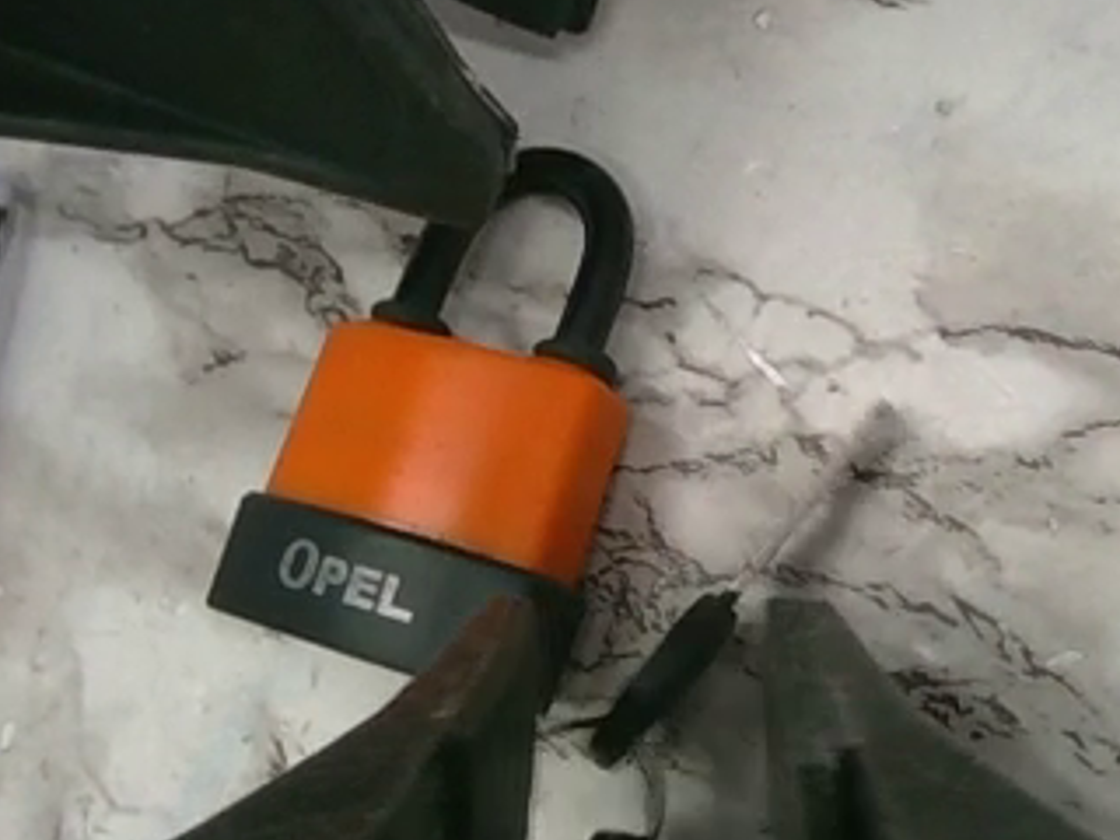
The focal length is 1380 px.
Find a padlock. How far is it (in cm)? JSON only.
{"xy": [442, 467], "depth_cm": 16.6}
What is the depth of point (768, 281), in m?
0.180
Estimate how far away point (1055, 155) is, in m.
0.169
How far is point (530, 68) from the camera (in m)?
0.200
